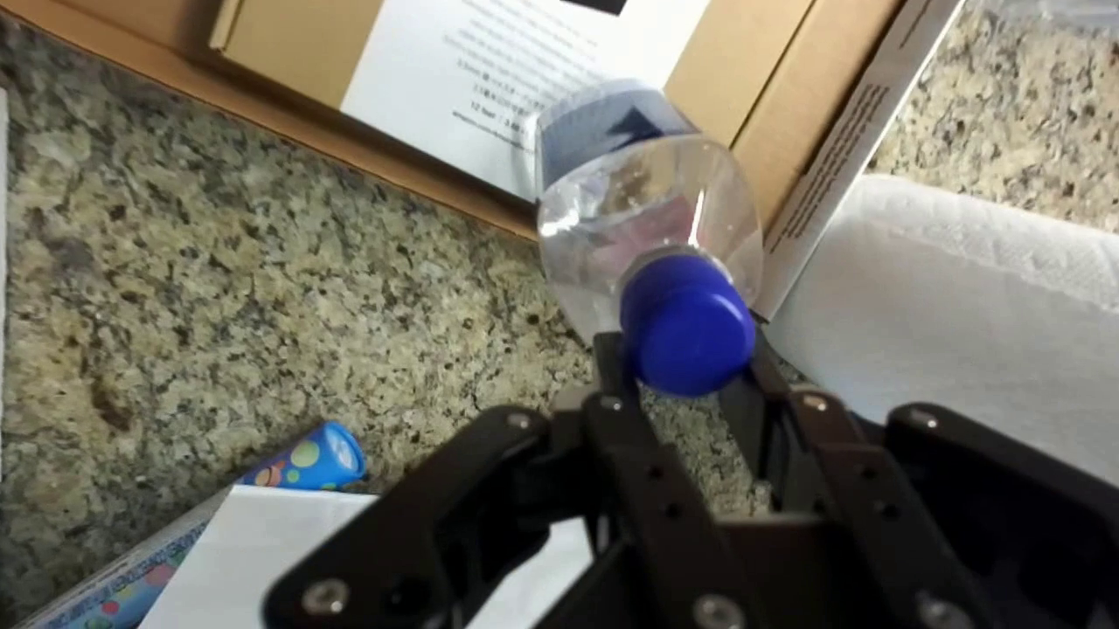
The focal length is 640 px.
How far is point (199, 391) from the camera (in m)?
0.336
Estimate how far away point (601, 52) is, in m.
0.302
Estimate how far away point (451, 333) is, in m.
0.359
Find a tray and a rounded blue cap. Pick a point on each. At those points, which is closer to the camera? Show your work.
Tray: at (350, 139), depth: about 28.9 cm
Rounded blue cap: at (690, 323), depth: about 14.5 cm
Depths: 14.5 < 28.9
Answer: rounded blue cap
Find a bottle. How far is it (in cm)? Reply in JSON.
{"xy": [639, 200], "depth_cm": 18.4}
